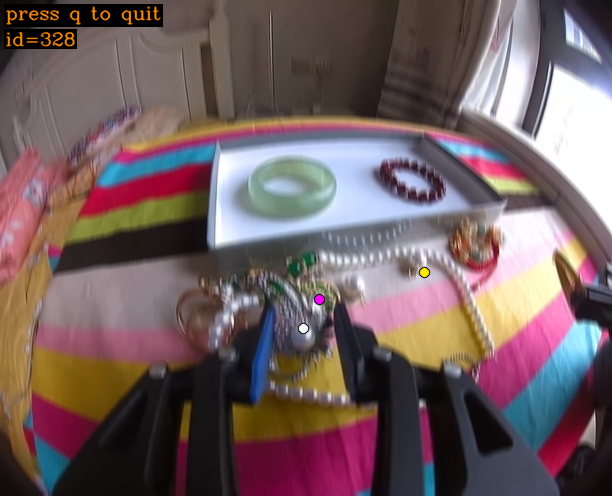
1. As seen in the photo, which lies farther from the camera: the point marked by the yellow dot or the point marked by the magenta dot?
point marked by the yellow dot
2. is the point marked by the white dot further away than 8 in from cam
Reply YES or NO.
NO
